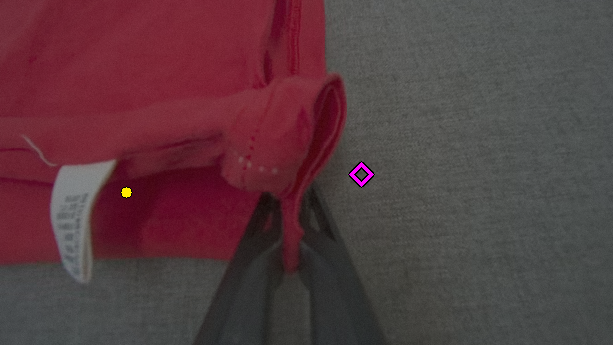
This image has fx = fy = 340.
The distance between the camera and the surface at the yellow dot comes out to 117 mm.
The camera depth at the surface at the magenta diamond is 115 mm.
